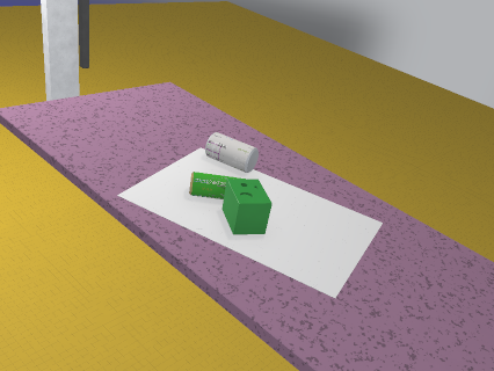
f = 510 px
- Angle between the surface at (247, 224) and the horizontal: 90°
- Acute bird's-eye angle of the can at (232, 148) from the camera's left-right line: 28°
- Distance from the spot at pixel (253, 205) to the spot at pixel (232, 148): 27.9 cm
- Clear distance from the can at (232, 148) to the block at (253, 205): 14.3 cm
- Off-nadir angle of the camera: 61°
